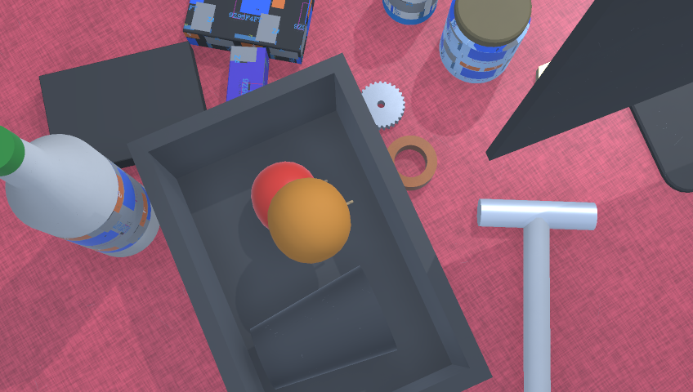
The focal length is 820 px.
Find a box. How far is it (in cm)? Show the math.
Position in the image: (123, 98)
Edges: (49, 129), (203, 93)
Size in pixels = sqrt((203 - 49)**2 + (129 - 93)**2) = 158 px
True size ~ 15.2 cm
Depth = focal length * true size / size in pixels = 820 * 15.2 / 158 = 78.9 cm
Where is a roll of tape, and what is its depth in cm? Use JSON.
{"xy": [424, 151], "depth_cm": 79.9}
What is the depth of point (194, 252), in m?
0.714
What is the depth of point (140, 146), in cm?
69.7
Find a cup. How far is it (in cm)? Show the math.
Position in the image: (324, 331)
Edges: (259, 360), (379, 307)
Size in pixels = sqrt((379 - 259)**2 + (360 - 307)**2) = 131 px
True size ~ 11.3 cm
Depth = focal length * true size / size in pixels = 820 * 11.3 / 131 = 70.7 cm
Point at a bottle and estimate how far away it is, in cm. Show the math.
Position in the image: (76, 193)
Edges: (58, 237), (90, 146)
Size in pixels = sqrt((90 - 58)**2 + (237 - 146)**2) = 96 px
True size ~ 7.3 cm
Depth = focal length * true size / size in pixels = 820 * 7.3 / 96 = 62.4 cm
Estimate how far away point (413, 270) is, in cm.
76.4
